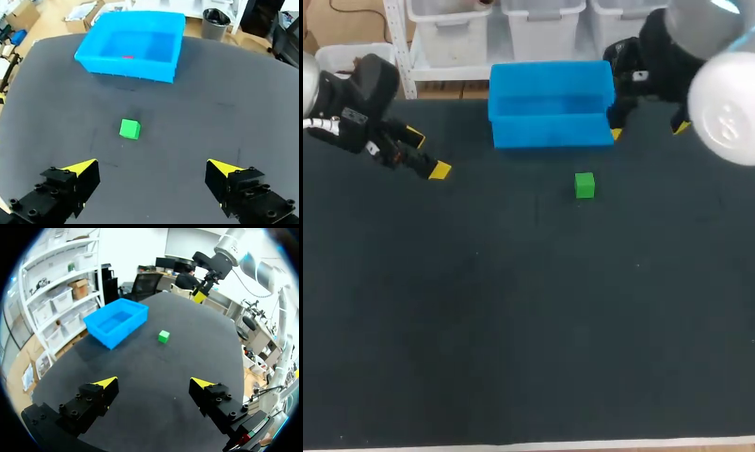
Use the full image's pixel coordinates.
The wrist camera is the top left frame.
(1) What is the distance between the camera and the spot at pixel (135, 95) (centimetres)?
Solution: Approximately 31.2 centimetres.
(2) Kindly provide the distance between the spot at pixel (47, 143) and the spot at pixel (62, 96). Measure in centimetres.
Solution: Approximately 12.8 centimetres.
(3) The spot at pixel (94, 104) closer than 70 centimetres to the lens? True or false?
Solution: True.
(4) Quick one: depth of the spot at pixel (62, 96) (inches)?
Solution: Approximately 13.4 inches.
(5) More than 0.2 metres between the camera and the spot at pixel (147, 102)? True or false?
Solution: True.
